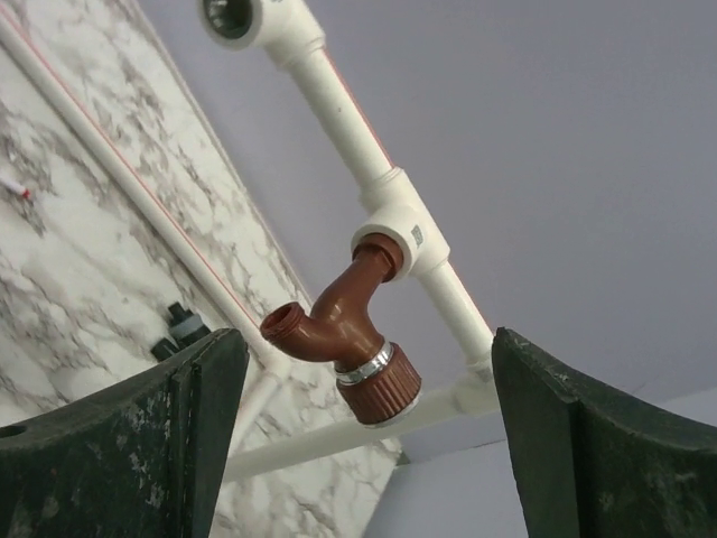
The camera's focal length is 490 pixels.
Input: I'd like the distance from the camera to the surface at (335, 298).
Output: The surface at (335, 298) sits 225mm from the camera.
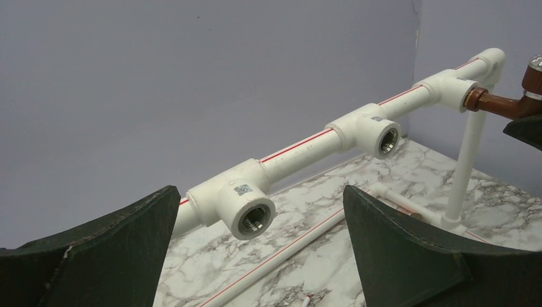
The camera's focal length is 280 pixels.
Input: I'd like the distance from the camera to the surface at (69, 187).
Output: The surface at (69, 187) sits 570mm from the camera.
